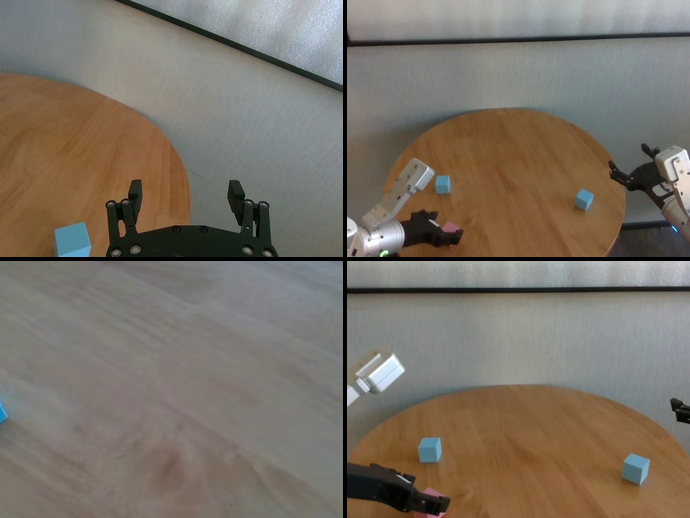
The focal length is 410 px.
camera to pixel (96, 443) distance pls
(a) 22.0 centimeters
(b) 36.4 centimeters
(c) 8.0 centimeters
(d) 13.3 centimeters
a
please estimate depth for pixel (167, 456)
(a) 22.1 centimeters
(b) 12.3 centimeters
a
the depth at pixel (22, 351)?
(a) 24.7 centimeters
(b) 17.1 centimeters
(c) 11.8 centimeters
a
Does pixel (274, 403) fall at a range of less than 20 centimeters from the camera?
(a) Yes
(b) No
b
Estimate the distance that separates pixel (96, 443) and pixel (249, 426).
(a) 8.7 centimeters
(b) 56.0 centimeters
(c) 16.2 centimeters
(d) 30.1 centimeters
a
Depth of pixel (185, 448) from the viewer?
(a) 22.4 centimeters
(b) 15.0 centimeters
a
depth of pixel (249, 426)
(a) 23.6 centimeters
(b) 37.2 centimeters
a
